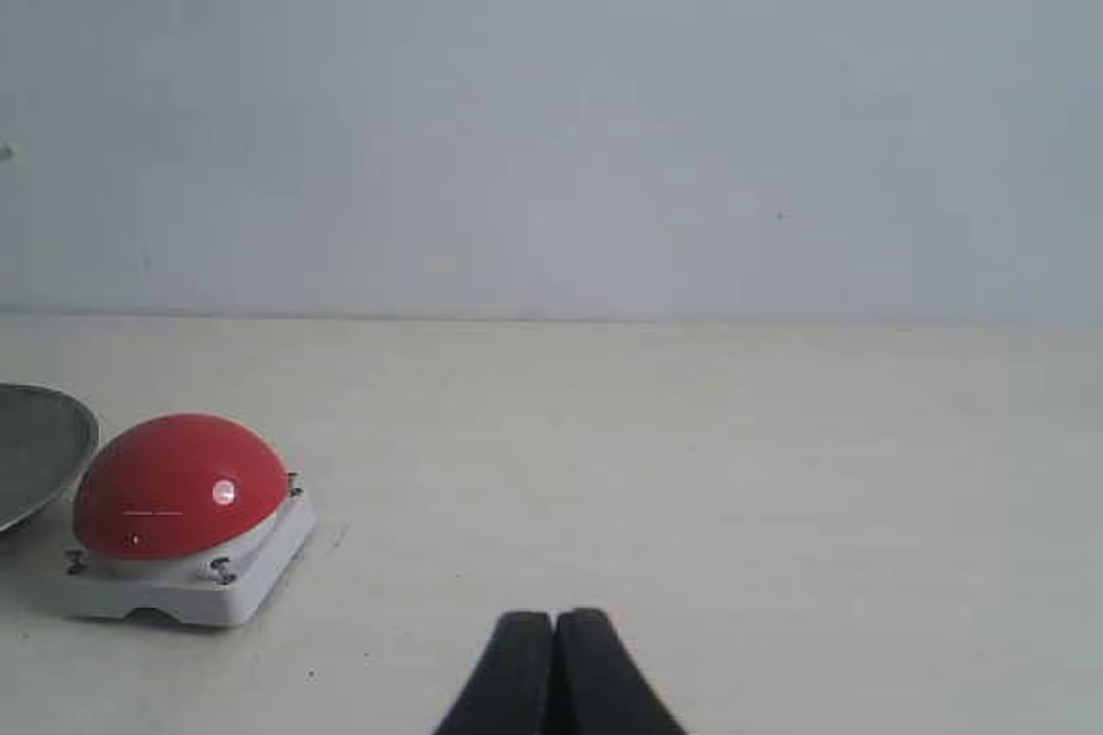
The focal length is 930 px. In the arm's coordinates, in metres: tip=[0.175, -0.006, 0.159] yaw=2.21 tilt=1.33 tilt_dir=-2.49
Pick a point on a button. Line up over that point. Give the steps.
Button: at (181, 494)
Spot straight below the gripper: below the picture
Gap right in the picture ≈ -0.156 m
Gap up in the picture ≈ 0.232 m
Picture right, in the arm's axes = (cos(yaw), sin(yaw)) = (cos(2.21), sin(2.21)) = (-0.597, 0.803)
Picture up, in the arm's axes = (-sin(yaw), cos(yaw)) = (-0.803, -0.597)
Move = gap right · picture right + gap up · picture up = -0.156 · (-0.597, 0.803) + 0.232 · (-0.803, -0.597) = (-0.093, -0.264) m
New position = tip + move = (0.175, -0.006) + (-0.093, -0.264) = (0.082, -0.270) m
Distance to move = √((-0.093)² + (-0.264)²) = 0.280 m
Already lined up (within 0.02 m)? 0.280 ≥ 0.02, so no
